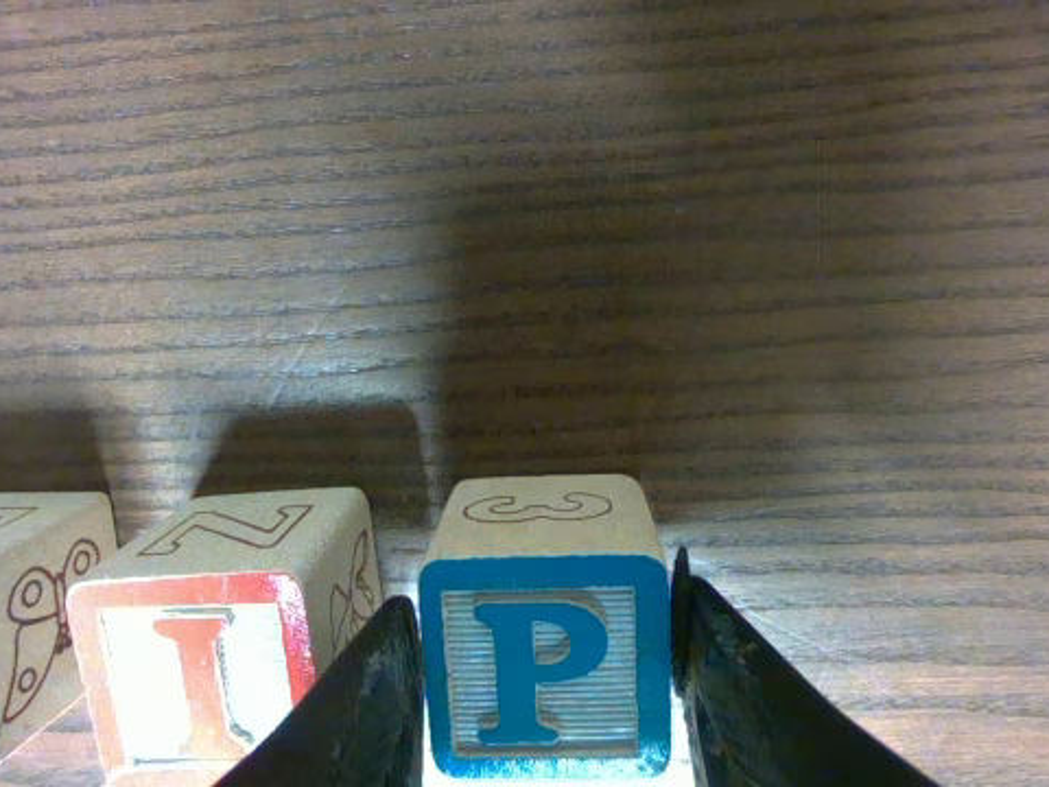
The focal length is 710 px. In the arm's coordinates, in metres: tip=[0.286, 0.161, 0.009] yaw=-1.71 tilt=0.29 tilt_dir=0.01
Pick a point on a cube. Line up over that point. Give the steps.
Cube: at (232, 600)
Spot straight below the gripper: (527, 650)
Offset right in the picture ≈ -0.035 m
Offset up in the picture ≈ 0.011 m
Picture right, in the arm's axes = (cos(yaw), sin(yaw)) = (cos(-1.71), sin(-1.71)) = (-0.139, -0.990)
Picture up, in the arm's axes = (-sin(yaw), cos(yaw)) = (0.990, -0.139)
Move = offset right * picture right + offset up * picture up = -0.035 * (-0.139, -0.990) + 0.011 * (0.990, -0.139) = (0.016, 0.033) m
Goal = tip + move = (0.286, 0.161) + (0.016, 0.033) = (0.302, 0.194) m
Distance to move = sqrt(0.016^2 + 0.033^2) = 0.037 m
Lined up already (within 0.02 m)? 0.037 >= 0.02, so no
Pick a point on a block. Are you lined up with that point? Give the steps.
Block: at (543, 580)
Spot straight below the gripper: (527, 650)
Offset right in the picture ≈ 0.003 m
Offset up in the picture ≈ 0.016 m
Picture right, in the arm's axes = (cos(yaw), sin(yaw)) = (cos(-1.71), sin(-1.71)) = (-0.139, -0.990)
Picture up, in the arm's axes = (-sin(yaw), cos(yaw)) = (0.990, -0.139)
Move = offset right * picture right + offset up * picture up = 0.003 * (-0.139, -0.990) + 0.016 * (0.990, -0.139) = (0.015, -0.005) m
Goal = tip + move = (0.286, 0.161) + (0.015, -0.005) = (0.301, 0.156) m
Distance to move = sqrt(0.015^2 + (-0.005)^2) = 0.016 m
Lined up (within 0.02 m)? 0.016 < 0.02, so yes
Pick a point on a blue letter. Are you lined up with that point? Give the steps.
Blue letter: at (508, 619)
Spot straight below the gripper: (527, 650)
Offset right in the picture ≈ -0.001 m
Offset up in the picture ≈ 0.010 m
Picture right, in the arm's axes = (cos(yaw), sin(yaw)) = (cos(-1.71), sin(-1.71)) = (-0.139, -0.990)
Picture up, in the arm's axes = (-sin(yaw), cos(yaw)) = (0.990, -0.139)
Move = offset right * picture right + offset up * picture up = -0.001 * (-0.139, -0.990) + 0.010 * (0.990, -0.139) = (0.010, 0.000) m
Goal = tip + move = (0.286, 0.161) + (0.010, 0.000) = (0.296, 0.161) m
Distance to move = sqrt(0.010^2 + 0.000^2) = 0.010 m
Lined up (within 0.02 m)? 0.010 < 0.02, so yes
